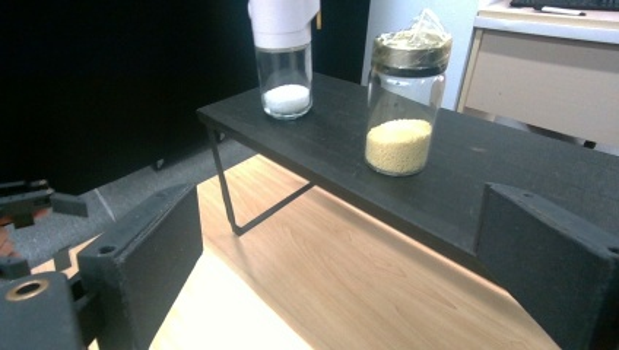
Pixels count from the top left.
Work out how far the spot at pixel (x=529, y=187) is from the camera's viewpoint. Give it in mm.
259 mm
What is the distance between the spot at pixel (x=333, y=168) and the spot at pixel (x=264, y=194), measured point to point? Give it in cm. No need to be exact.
43 cm
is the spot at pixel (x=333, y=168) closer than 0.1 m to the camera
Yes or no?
no
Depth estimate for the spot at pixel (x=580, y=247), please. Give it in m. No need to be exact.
0.06 m
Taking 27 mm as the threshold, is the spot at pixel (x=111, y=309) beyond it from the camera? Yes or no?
yes
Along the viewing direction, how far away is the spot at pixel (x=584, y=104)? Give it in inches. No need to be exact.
50 in
